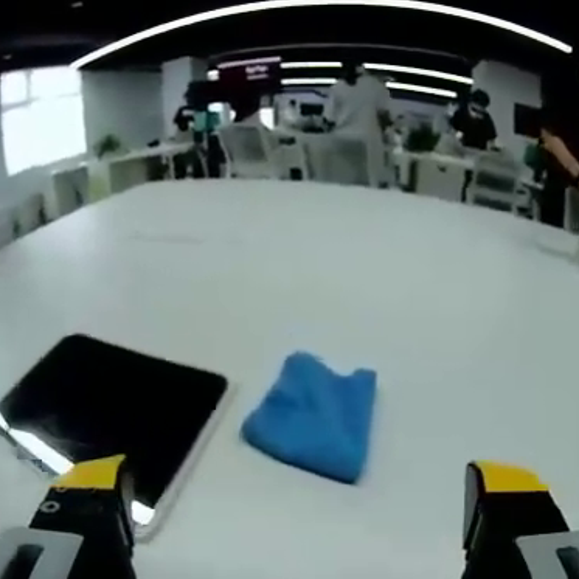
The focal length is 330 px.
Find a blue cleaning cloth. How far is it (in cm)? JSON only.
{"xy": [312, 422], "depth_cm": 23.2}
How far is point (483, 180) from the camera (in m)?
2.343
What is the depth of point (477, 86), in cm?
386.2
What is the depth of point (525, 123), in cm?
246.7
